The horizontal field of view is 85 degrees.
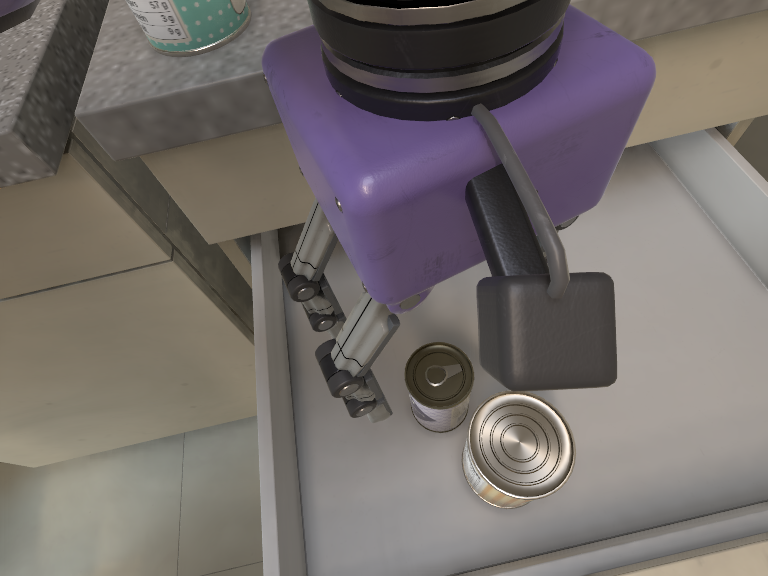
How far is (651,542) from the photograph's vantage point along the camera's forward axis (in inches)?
11.24

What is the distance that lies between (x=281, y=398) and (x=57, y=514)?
97.3cm

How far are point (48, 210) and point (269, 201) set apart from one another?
17.9 cm

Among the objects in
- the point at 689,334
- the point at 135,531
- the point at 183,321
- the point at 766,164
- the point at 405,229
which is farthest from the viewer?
the point at 135,531

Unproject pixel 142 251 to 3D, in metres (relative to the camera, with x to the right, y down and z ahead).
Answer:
(-0.238, -0.036, 0.414)

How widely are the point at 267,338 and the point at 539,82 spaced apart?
13.81 inches

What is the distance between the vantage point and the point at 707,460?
14.43 inches

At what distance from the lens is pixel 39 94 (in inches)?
11.59

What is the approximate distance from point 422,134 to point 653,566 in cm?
30.3

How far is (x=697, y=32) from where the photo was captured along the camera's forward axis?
0.33m

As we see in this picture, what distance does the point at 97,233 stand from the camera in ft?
1.26

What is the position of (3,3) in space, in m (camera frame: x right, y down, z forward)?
(-0.067, -0.050, 0.074)

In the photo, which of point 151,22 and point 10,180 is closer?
point 151,22

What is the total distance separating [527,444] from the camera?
29.9cm

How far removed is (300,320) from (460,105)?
1.356 ft

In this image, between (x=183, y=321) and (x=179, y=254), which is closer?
(x=179, y=254)

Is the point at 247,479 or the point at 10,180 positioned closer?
the point at 10,180

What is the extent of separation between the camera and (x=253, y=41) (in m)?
0.28

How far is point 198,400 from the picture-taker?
0.76 m

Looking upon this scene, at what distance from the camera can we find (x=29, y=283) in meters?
0.42

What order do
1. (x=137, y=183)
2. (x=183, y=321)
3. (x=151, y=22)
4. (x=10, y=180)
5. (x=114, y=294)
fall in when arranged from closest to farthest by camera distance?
1. (x=151, y=22)
2. (x=10, y=180)
3. (x=137, y=183)
4. (x=114, y=294)
5. (x=183, y=321)

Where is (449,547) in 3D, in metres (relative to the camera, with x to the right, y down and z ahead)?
(0.056, 0.220, 0.356)

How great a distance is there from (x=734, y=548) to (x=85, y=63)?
594mm
